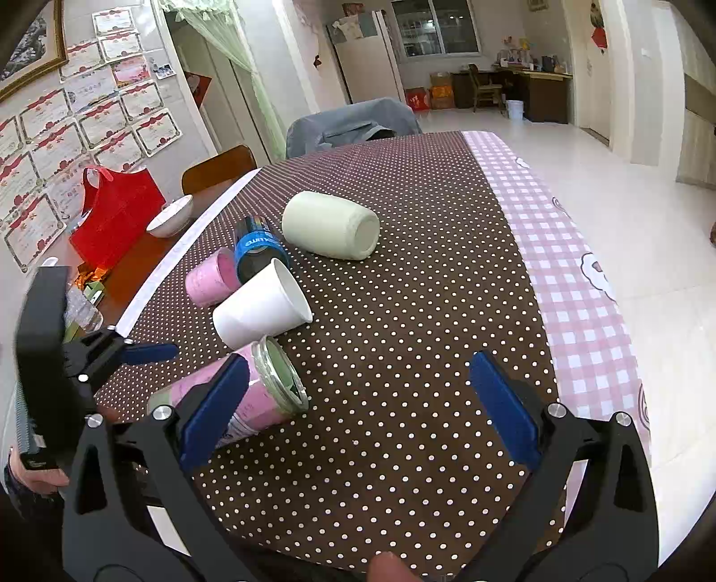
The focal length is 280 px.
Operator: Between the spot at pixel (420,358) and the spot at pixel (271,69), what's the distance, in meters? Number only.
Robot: 2.547
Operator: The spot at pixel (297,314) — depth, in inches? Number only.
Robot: 9.5
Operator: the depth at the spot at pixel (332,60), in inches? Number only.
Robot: 104.4
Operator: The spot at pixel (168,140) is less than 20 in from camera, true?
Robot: nope
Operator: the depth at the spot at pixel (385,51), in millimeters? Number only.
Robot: 2655
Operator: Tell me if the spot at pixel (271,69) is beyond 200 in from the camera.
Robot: nope
